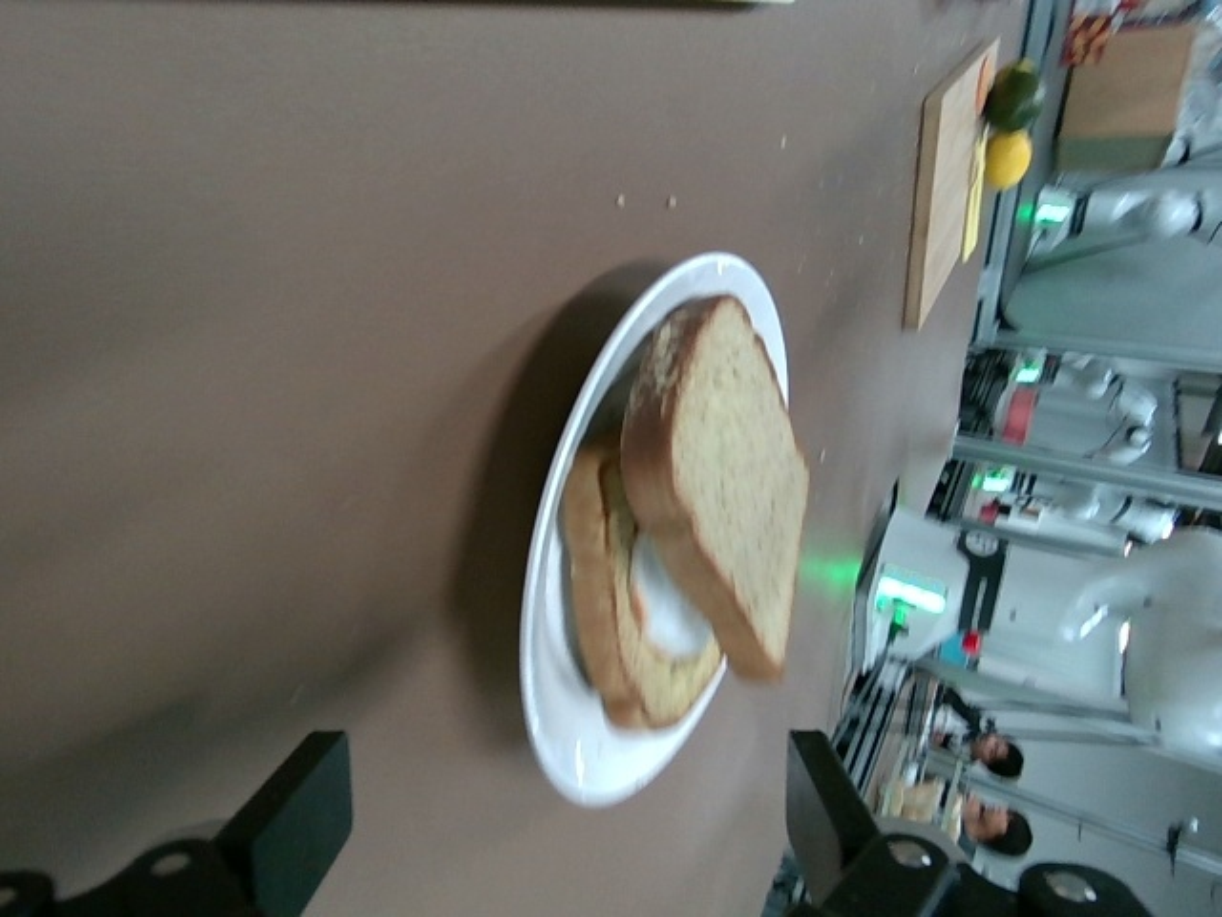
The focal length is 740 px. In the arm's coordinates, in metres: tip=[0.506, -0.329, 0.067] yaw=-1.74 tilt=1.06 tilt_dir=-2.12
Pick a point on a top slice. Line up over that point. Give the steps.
Top slice: at (715, 467)
Spot straight below the gripper: (343, 643)
Gap right in the image ≈ 0.121 m
Gap up in the image ≈ 0.017 m
Image right, in the arm's axes = (cos(yaw), sin(yaw)) = (cos(-1.74), sin(-1.74)) = (-0.168, -0.986)
Image up, in the arm's axes = (-sin(yaw), cos(yaw)) = (0.986, -0.168)
Move = gap right × image right + gap up × image up = 0.121 × (-0.168, -0.986) + 0.017 × (0.986, -0.168) = (-0.004, -0.122) m
New position = tip + move = (0.506, -0.329) + (-0.004, -0.122) = (0.502, -0.451) m
Length of the move = √((-0.004)² + (-0.122)²) = 0.122 m
Lined up already (within 0.02 m)? 0.122 ≥ 0.02, so no
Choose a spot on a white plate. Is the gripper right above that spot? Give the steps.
White plate: at (596, 763)
Spot straight below the gripper: (343, 643)
Gap right in the image ≈ 0.085 m
Gap up in the image ≈ -0.106 m
Image right, in the arm's axes = (cos(yaw), sin(yaw)) = (cos(-1.74), sin(-1.74)) = (-0.168, -0.986)
Image up, in the arm's axes = (-sin(yaw), cos(yaw)) = (0.986, -0.168)
Move = gap right × image right + gap up × image up = 0.085 × (-0.168, -0.986) + (-0.106) × (0.986, -0.168) = (-0.119, -0.066) m
New position = tip + move = (0.506, -0.329) + (-0.119, -0.066) = (0.387, -0.395) m
Length of the move = √((-0.119)² + (-0.066)²) = 0.136 m
Lined up (within 0.02 m)? 0.136 ≥ 0.02, so no
